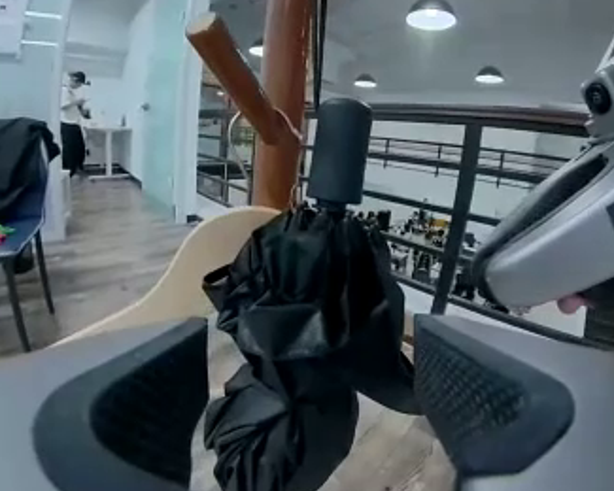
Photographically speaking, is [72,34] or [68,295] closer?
[68,295]

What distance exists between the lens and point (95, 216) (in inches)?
89.72

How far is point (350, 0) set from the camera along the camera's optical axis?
137.05 inches

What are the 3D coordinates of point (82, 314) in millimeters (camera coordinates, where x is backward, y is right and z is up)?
(-1155, -1030, -361)

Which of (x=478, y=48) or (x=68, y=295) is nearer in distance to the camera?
(x=68, y=295)

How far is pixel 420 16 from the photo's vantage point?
2.077 m

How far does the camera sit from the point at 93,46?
296.0 centimetres

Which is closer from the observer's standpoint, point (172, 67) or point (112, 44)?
point (172, 67)

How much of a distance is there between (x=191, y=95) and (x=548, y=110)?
92.73 inches

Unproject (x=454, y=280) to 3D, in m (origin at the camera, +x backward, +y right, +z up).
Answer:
(-1.146, 0.622, -0.167)

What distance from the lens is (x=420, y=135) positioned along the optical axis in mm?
5959

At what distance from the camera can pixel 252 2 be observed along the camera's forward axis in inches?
147.98

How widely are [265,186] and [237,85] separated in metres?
0.085

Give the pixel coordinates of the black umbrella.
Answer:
(301, 308)

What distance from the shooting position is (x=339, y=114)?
0.517ft

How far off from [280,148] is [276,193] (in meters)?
0.035

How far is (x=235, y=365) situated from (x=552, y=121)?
1432 mm

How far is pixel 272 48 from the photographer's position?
6.82 inches
